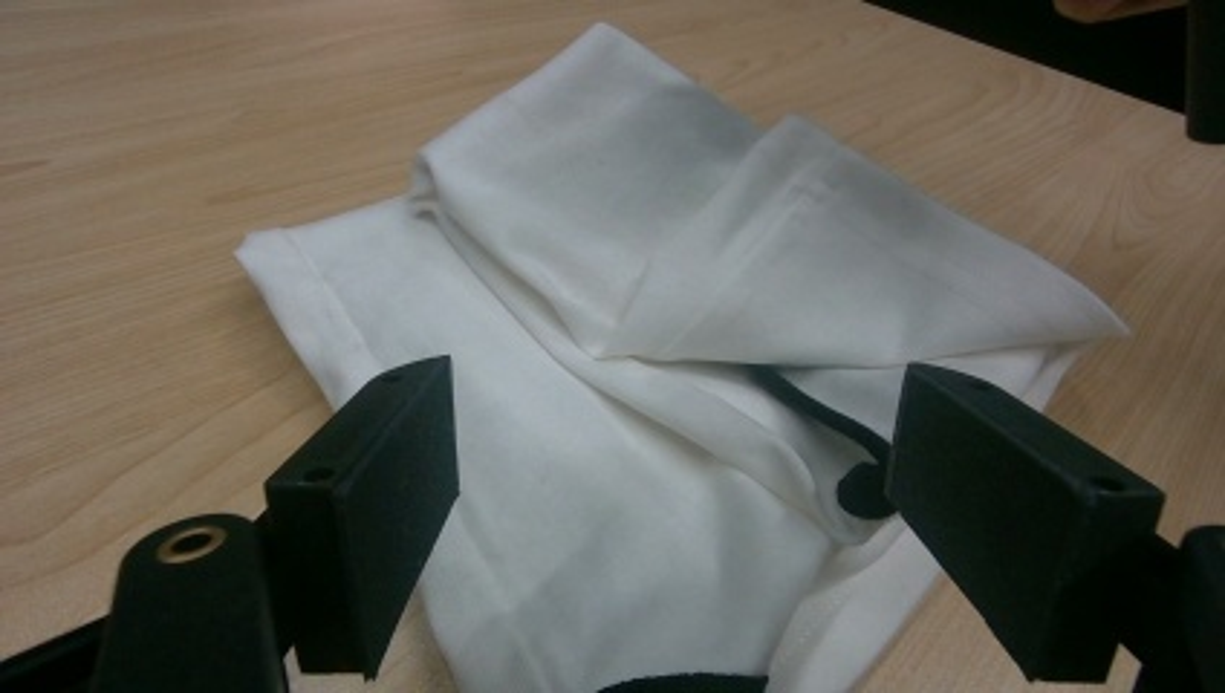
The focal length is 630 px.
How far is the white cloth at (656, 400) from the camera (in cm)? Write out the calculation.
Real size ~ 17.6 cm
Endpoints: (390, 199), (918, 598)
Size in pixels = sqrt((918 - 390)**2 + (598 - 199)**2) = 662 px
Distance from the camera = focal length * real size / size in pixels = 630 * 17.6 / 662 = 16.7 cm
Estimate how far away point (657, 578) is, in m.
0.103
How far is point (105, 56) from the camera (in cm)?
28.9
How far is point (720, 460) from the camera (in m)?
0.130
